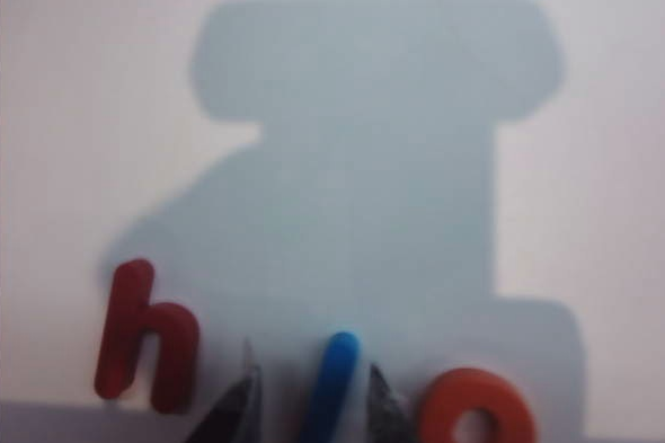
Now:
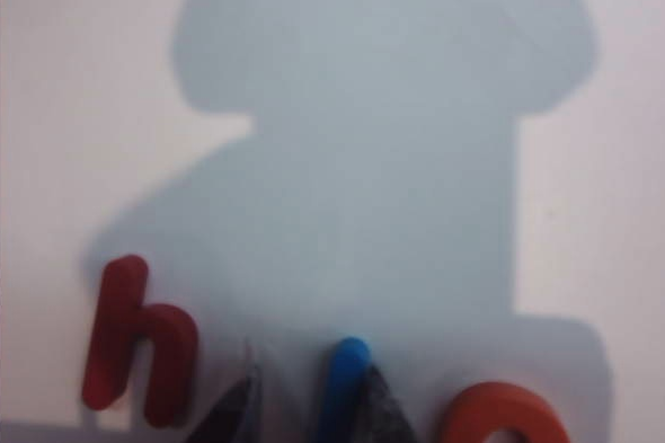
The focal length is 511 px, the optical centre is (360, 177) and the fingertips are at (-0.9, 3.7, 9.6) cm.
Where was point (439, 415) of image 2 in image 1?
[416, 399]
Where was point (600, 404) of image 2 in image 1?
[572, 382]
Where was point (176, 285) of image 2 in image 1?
[180, 286]
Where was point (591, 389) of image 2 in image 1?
[562, 369]
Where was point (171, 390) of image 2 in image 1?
[176, 380]
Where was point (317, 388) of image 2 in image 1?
[309, 379]
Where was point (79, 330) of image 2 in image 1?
[91, 327]
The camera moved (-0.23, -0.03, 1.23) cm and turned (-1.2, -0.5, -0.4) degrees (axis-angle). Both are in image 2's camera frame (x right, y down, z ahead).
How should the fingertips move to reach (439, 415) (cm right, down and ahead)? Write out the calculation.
In image 1: (416, 399)
Lens distortion: small
Without the rotation = (416, 399) rotated by (1.2, 0.5, 0.4) degrees = (419, 387)
Shift in y = 387 − 415 = -28 px
Pixels from centre = 387 − 177 = 210 px
Depth = (focal length × move down − pixels from centre × move ahead) / shift = (511 × (-0.03) − 210 × 1.23) / (-28) = (-15.33 − 258.3) / (-28) = -273.63 / (-28) = 9.8 cm
Right of the camera = (x − centre x) × depth / focal length = (439 − 360) × 9.8 / 511 = 1.5 cm
Down from the camera = (y − centre y) × depth / focal length = (415 − 177) × 9.8 / 511 = 4.6 cm
Offset = (right, down, depth) − fingertips = (1.5, 4.6, 9.8) − (-0.9, 3.7, 9.6) = (2.4, 0.9, 0.2) cm
Is that point where the fingertips would close? maybe
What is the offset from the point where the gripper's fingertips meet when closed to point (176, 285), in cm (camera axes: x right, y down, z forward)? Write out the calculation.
In image 1: (180, 286)
Lens distortion: small
Without the rotation = (180, 286) rotated by (1.2, 0.5, 0.4) degrees = (185, 273)
Shift in y = 273 − 285 = -12 px
Pixels from centre = 273 − 177 = 96 px
Depth = (focal length × move down − pixels from centre × move ahead) / shift = (511 × (-0.03) − 96 × 1.23) / (-12) = (-15.33 − 118.08) / (-12) = -133.41 / (-12) = 11.1 cm
Right of the camera = (x − centre x) × depth / focal length = (176 − 360) × 11.1 / 511 = -4.0 cm
Down from the camera = (y − centre y) × depth / focal length = (285 − 177) × 11.1 / 511 = 2.3 cm
Offset = (right, down, depth) − fingertips = (-4.0, 2.3, 11.1) − (-0.9, 3.7, 9.6) = (-3.1, -1.4, 1.5) cm
Is that point where the fingertips would close? no
